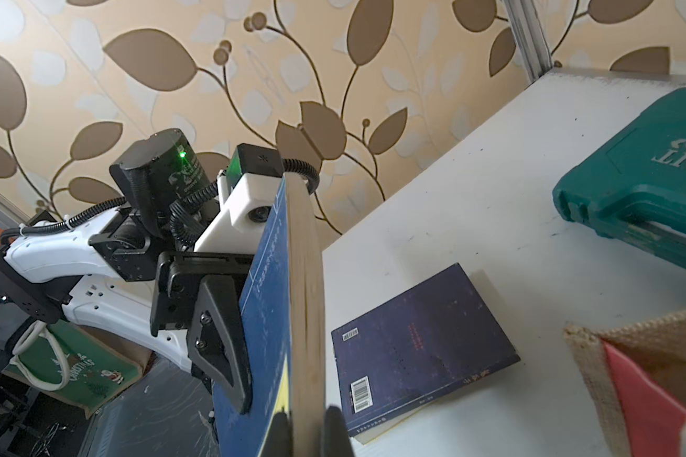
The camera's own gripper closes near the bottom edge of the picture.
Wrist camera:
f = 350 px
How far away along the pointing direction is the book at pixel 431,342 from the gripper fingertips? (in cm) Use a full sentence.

The forward offset of the book at pixel 431,342 from the gripper's fingertips along the gripper's axis is 26.5 centimetres.

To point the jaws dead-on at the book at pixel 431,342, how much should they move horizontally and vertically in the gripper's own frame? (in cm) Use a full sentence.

The alignment correction needed for the book at pixel 431,342 in gripper coordinates is 15.9 centimetres right and 21.3 centimetres down.

